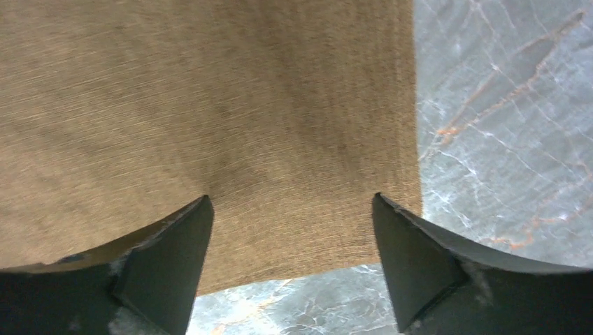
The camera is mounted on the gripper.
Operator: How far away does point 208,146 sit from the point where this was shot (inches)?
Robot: Depth: 6 inches.
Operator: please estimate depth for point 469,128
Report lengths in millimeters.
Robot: It's roughly 153 millimeters from the lens.
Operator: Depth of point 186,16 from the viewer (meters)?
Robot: It's 0.13 meters away.
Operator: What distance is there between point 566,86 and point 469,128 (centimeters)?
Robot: Roughly 5 centimeters in a straight line.
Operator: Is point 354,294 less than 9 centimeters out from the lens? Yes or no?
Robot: No.
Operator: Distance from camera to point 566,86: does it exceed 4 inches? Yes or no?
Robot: Yes.
